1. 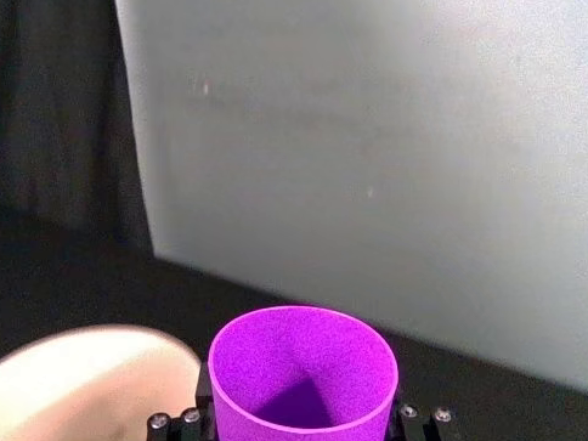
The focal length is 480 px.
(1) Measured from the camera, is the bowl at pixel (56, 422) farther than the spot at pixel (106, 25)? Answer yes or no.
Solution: no
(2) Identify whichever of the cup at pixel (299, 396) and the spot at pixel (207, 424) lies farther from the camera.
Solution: the cup at pixel (299, 396)
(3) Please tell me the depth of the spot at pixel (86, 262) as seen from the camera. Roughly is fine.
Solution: 58 cm
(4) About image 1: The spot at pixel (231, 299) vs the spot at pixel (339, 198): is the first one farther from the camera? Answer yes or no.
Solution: no
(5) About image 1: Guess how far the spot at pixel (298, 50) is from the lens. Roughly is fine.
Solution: 75 cm
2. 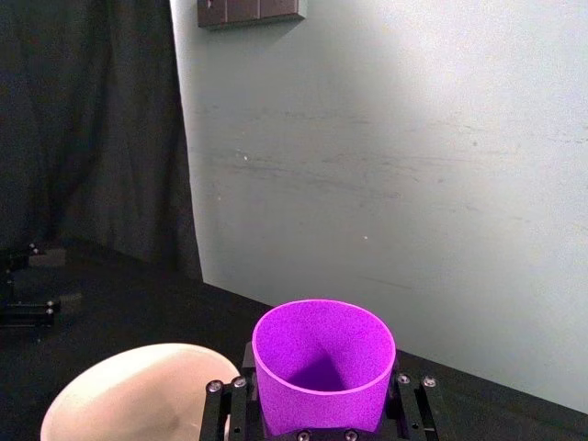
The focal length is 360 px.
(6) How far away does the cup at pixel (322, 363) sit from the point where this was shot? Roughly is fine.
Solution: 16 cm
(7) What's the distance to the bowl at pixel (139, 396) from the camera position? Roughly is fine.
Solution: 31 cm
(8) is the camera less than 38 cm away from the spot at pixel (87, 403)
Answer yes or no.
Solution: yes
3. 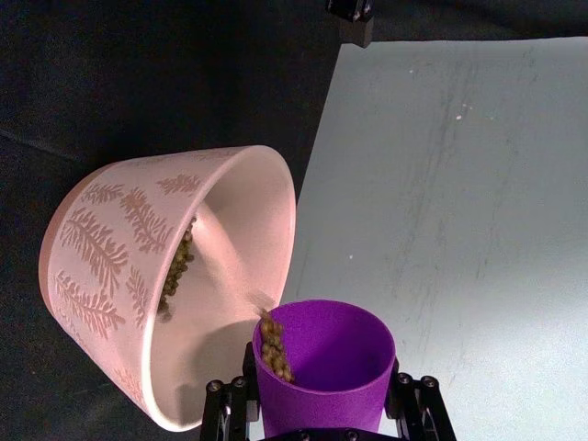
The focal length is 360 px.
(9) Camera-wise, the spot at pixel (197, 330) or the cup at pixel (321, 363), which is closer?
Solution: the cup at pixel (321, 363)
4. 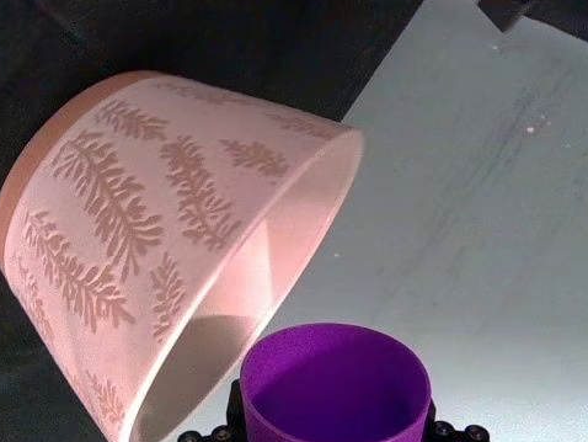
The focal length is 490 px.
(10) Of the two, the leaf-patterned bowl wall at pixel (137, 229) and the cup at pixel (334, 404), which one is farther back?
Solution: the cup
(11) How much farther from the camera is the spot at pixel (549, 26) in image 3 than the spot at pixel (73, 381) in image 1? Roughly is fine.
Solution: 30 cm
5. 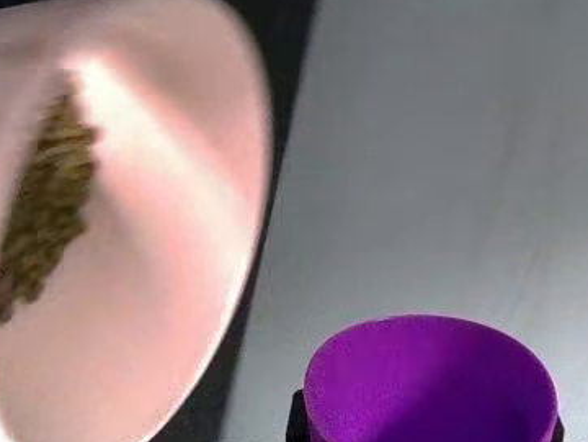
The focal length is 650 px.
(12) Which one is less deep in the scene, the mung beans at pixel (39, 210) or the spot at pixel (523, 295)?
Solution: the mung beans at pixel (39, 210)
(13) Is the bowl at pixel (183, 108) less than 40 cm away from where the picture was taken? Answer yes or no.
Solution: yes
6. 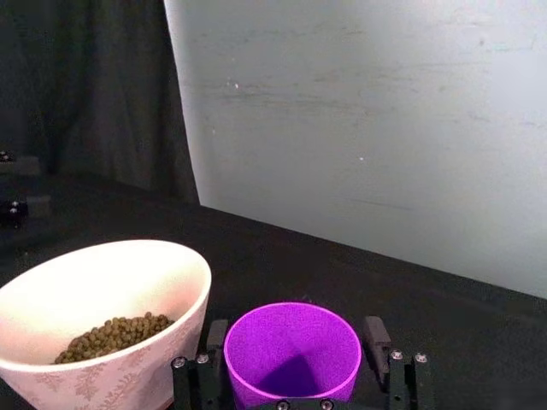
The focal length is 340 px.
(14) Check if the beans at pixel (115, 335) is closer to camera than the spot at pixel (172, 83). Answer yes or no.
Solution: yes
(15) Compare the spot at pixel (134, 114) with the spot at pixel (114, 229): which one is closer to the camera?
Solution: the spot at pixel (114, 229)
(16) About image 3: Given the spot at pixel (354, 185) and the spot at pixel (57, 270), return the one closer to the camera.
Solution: the spot at pixel (57, 270)
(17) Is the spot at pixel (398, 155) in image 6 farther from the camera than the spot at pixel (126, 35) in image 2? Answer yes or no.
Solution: no
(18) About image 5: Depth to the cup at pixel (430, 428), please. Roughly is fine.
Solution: 16 cm
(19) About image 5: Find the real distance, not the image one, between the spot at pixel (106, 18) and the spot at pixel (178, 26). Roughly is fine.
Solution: 4 cm
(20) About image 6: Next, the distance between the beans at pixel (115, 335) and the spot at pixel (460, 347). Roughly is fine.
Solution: 27 cm
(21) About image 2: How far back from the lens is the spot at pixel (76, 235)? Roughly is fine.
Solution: 86 cm
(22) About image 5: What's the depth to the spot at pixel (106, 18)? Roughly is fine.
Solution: 15 cm
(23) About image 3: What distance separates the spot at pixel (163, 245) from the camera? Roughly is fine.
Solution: 12 cm
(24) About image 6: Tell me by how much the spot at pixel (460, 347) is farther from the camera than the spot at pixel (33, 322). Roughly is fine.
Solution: 4 cm
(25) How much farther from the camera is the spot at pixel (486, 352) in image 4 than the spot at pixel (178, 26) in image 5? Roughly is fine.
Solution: 51 cm
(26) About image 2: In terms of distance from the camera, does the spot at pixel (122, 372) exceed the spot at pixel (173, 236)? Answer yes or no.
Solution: no
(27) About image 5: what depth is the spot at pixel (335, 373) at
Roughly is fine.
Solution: 16 cm
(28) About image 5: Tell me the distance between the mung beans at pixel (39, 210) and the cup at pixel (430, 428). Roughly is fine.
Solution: 15 cm
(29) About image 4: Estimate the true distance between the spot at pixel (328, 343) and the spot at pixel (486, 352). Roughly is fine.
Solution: 62 cm
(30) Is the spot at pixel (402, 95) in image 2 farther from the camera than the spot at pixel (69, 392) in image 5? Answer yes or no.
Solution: yes
